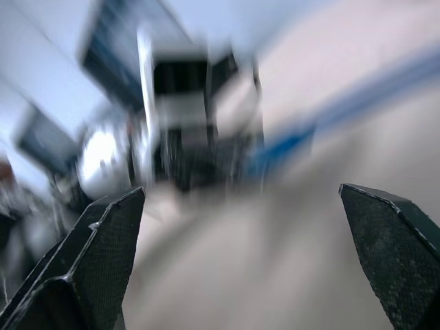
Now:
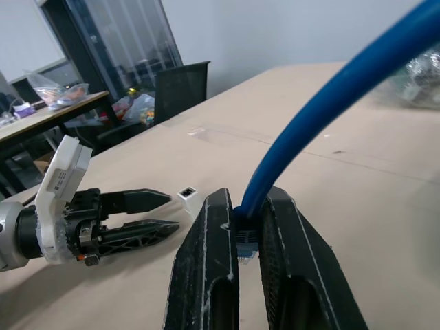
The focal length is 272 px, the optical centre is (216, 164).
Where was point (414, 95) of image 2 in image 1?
out of view
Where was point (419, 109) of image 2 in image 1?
out of view
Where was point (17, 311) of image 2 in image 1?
[151, 256]
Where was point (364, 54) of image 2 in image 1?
on the gripper
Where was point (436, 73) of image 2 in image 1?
out of view
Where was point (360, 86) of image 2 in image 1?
on the gripper
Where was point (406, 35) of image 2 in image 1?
out of view
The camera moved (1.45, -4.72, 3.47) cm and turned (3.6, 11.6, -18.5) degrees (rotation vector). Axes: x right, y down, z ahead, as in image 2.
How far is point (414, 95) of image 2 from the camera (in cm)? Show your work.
In image 1: out of view, so can't triangulate
Depth ≈ 33.8 cm
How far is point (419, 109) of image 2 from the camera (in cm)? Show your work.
In image 1: out of view, so can't triangulate
Depth ≈ 35.0 cm
